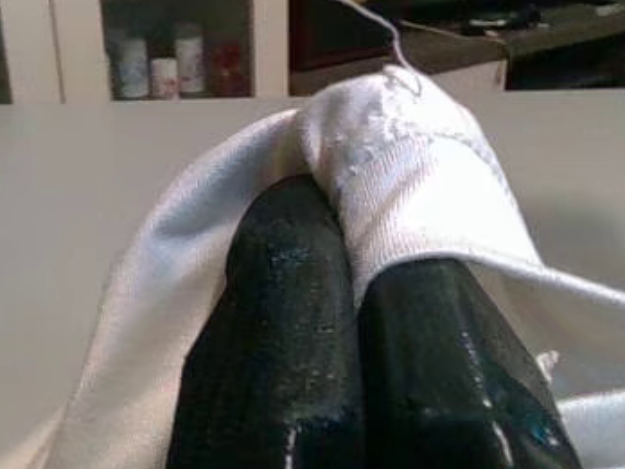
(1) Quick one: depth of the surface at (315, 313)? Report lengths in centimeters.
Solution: ~6.4 centimeters
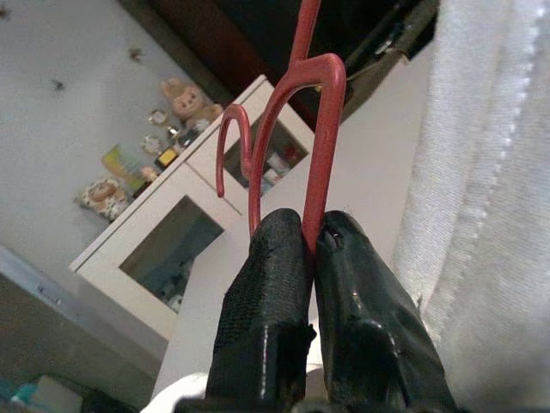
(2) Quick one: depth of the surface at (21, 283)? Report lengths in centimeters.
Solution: ~105.9 centimeters
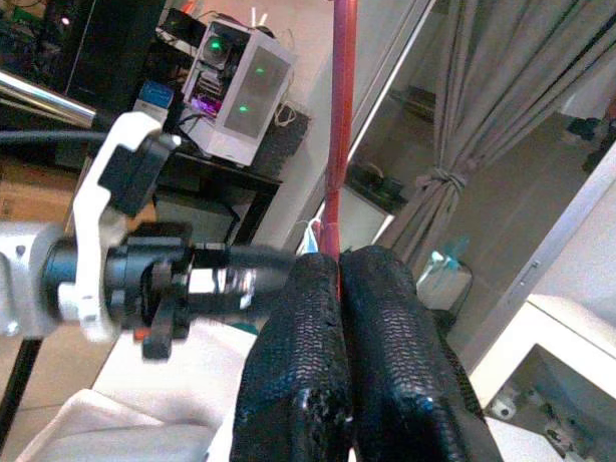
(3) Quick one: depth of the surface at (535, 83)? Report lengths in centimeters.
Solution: ~111.4 centimeters
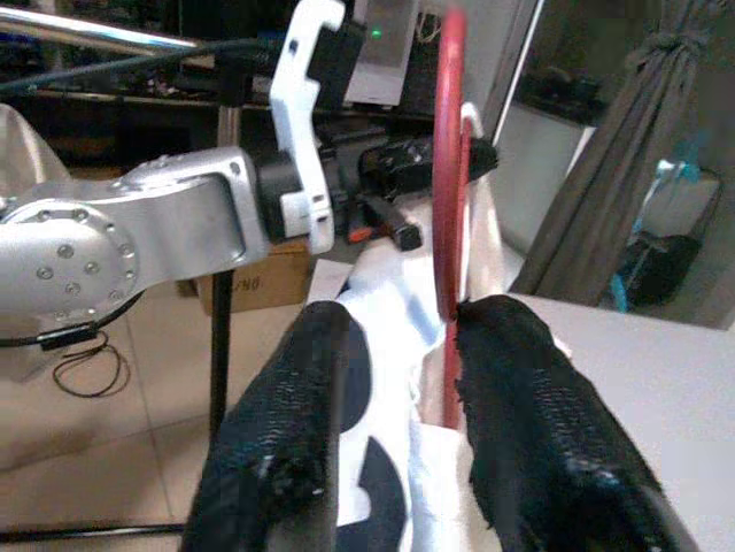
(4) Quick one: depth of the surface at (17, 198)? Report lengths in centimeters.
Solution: ~19.6 centimeters
